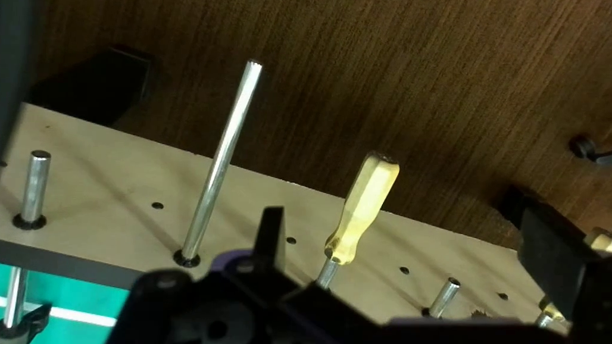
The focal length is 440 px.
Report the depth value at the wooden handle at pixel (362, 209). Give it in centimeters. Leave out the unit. 42.6
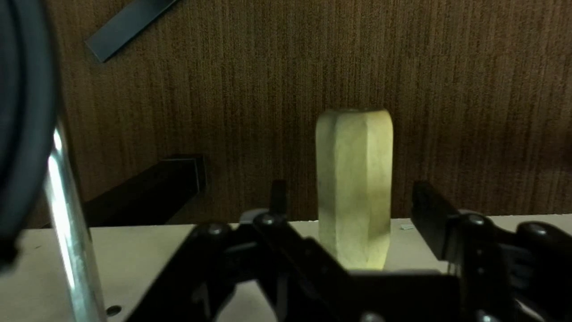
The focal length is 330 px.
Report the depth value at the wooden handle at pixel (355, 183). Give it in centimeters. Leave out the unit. 13.6
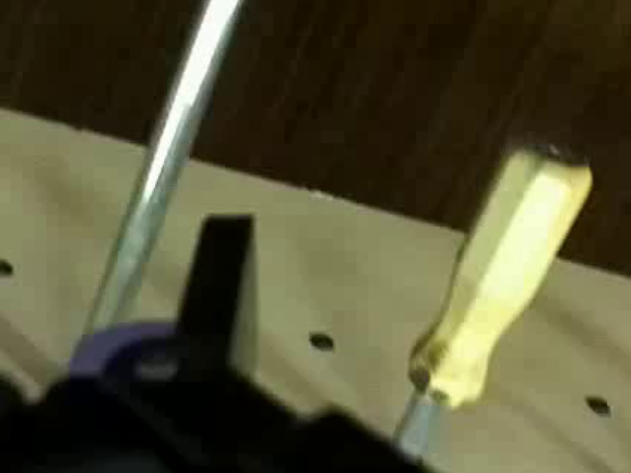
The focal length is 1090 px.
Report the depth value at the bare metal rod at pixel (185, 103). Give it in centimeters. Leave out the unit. 41.0
